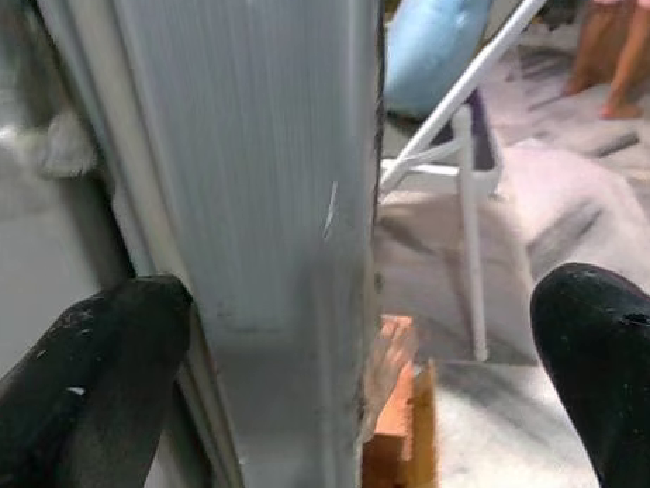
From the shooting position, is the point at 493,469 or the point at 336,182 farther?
the point at 493,469

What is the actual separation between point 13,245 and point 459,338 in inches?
36.72

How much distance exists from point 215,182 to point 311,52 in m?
0.025

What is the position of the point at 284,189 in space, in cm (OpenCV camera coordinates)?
(-0.6, -0.8, 8.9)

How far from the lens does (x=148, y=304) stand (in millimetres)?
84

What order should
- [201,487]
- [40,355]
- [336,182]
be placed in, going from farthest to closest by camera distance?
[201,487], [336,182], [40,355]

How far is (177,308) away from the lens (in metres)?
0.087

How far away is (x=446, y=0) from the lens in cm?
79.1

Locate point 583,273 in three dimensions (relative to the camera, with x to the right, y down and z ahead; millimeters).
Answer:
(46, 5, 100)

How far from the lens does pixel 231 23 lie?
0.074m

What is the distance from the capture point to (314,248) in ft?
0.319

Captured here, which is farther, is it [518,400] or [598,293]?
[518,400]

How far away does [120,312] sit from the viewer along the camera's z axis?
80mm

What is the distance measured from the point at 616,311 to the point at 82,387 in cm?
7.1

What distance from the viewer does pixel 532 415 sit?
2.988ft

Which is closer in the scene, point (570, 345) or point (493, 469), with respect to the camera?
point (570, 345)

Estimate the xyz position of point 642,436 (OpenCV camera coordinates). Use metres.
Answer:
(0.039, 0.024, 0.069)

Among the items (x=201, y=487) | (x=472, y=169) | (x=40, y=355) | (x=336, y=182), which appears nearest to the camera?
(x=40, y=355)

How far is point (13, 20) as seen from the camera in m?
0.078

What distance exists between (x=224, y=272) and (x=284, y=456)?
0.064m

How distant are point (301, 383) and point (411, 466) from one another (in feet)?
2.617

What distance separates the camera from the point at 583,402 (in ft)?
0.277

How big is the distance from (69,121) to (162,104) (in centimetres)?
1.6
